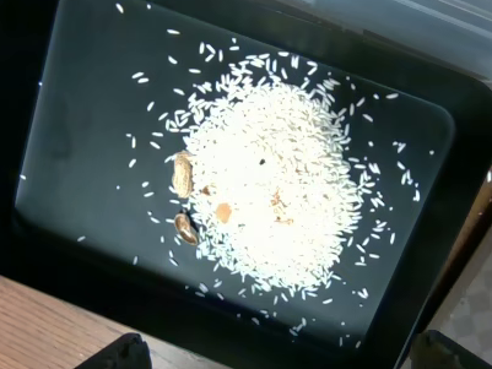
(1) Determine the left-right offset of the black tray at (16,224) from the fingertips.
1: 17.6 centimetres right
2: 17.6 centimetres left
Solution: 2
(2) From the tips of the fingers, how far forward along the approach axis is the black tray?
1: 16.6 centimetres
2: 10.1 centimetres
Solution: 1
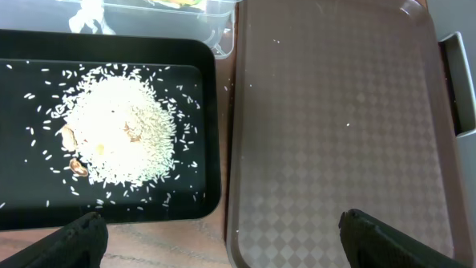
(3) Determine the left-right offset of the black tray at (14,181) from the fingertips.
1: 20.5 centimetres right
2: 20.5 centimetres left
Solution: 2
(4) From the tips of the fingers, how far forward along the approach axis is the black tray at (14,181)?
1: 7.2 centimetres
2: 13.6 centimetres
3: 25.7 centimetres
4: 48.6 centimetres
Solution: 2
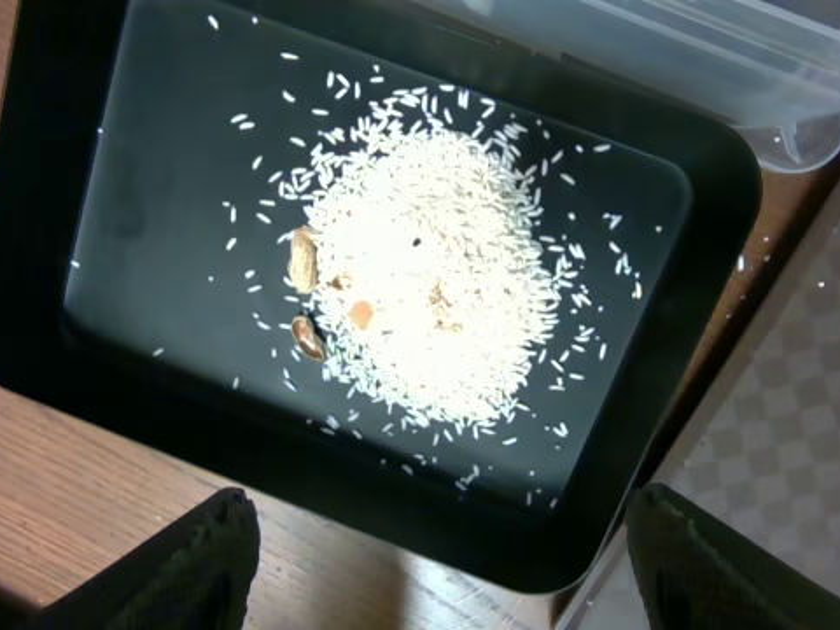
(5) Determine the left-right offset of the black tray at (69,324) from the fingertips.
1: 17.4 centimetres left
2: 17.4 centimetres right
Solution: 1
(6) From the tips of the fingers, how far forward along the approach axis is the black tray?
1: 7.9 centimetres
2: 16.8 centimetres
Solution: 2
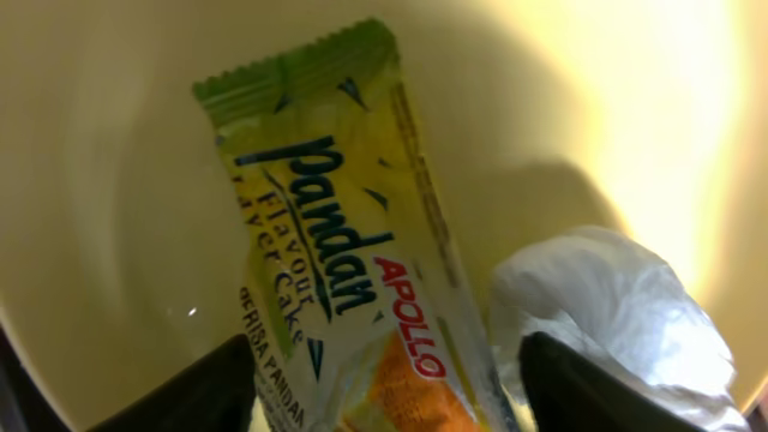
(7) Determine the left-right offset of the snack wrapper from the fingertips.
Solution: 0.4 centimetres left
